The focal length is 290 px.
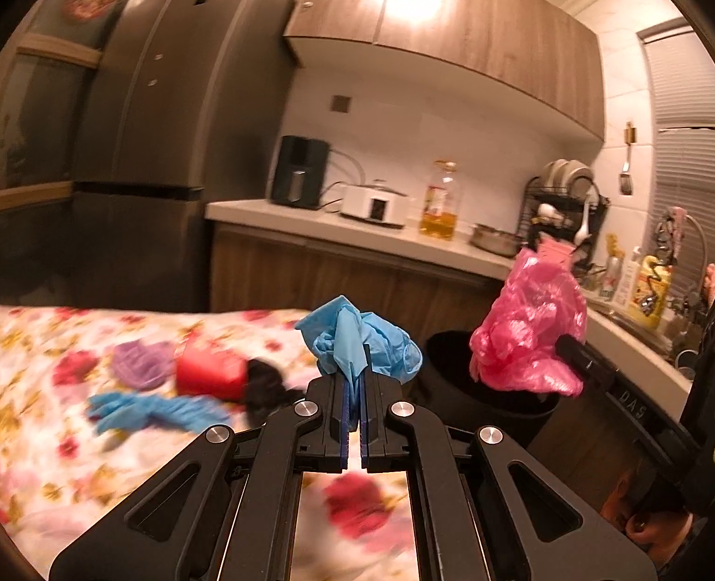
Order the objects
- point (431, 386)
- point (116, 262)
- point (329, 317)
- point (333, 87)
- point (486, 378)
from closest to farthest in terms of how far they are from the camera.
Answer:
point (329, 317)
point (486, 378)
point (431, 386)
point (116, 262)
point (333, 87)

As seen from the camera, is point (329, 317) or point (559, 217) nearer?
point (329, 317)

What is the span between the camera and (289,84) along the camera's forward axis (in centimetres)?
108.8

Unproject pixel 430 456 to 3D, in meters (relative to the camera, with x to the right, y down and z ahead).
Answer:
(0.019, 0.043, 0.062)

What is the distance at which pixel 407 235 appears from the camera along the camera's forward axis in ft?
3.079

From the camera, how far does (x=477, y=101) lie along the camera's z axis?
1.091 metres

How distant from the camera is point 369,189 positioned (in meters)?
1.000

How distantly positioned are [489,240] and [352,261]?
679mm

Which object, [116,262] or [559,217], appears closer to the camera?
[116,262]

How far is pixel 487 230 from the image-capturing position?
3.764 ft

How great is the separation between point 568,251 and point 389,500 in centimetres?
96.3

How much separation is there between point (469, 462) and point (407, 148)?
1404 mm

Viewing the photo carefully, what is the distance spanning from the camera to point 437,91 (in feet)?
3.690

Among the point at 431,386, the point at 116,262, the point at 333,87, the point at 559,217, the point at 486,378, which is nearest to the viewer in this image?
the point at 486,378

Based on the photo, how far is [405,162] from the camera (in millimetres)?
1265

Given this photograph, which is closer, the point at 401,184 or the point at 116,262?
the point at 116,262

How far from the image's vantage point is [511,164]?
48.80 inches

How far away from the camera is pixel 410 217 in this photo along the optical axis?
1.342 m

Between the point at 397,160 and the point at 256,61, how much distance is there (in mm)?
801

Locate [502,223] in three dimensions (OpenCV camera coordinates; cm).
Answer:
(77.8, -35.3, 134.6)

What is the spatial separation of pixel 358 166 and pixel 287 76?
58.3cm

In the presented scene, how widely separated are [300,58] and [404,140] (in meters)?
0.666

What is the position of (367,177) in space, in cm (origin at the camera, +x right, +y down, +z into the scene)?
(5.1, -54.0, 128.6)
